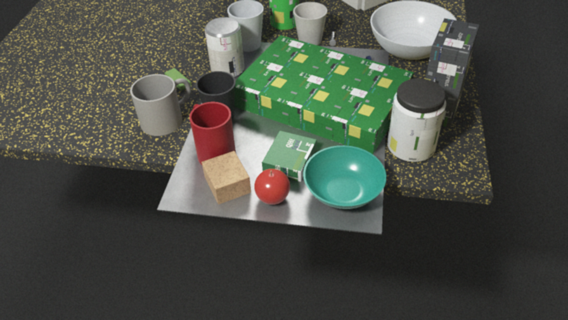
1. Of the jar at (416, 119) and the can at (225, 46), is the latter farther from the camera? Return a boolean.
True
2. Which of the two, the box at (451, 61) or point (200, 32), is further from the camera?
point (200, 32)
3. Quick one: depth of point (525, 143)? Report lengths in centimeters. Number only.
221.0
4. Can you tell me which is farther away, the cup at (217, 86) or point (320, 13)?
point (320, 13)
5. Estimate the distance from the camera to point (59, 105). Report lengths in centimeters. Number only.
111.8
6. Distance from camera to point (146, 83): does it exceed 40 cm? Return a boolean.
True
7. point (466, 268) further from lens than point (380, 177)
Return a boolean.
True
